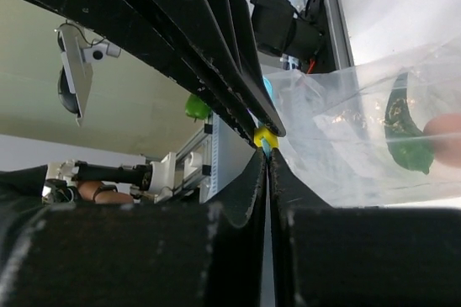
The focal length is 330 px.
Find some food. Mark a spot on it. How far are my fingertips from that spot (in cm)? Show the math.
Where the fingertips would meet: pixel (266, 152), depth ≈ 14.9 cm
Food: pixel (453, 133), depth ≈ 34.1 cm
Ahead = object depth - fingertip depth = 34.1 - 14.9 = 19.2 cm
Right of the fingertips ≈ 19.4 cm
Down from the fingertips ≈ 0.2 cm
Distance = sqrt(ahead^2 + right^2 + down^2) = sqrt(19.2^2 + 19.4^2 + 0.2^2) = 27.3 cm
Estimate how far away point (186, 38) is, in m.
0.14
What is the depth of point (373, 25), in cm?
48.2
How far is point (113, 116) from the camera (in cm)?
190.4
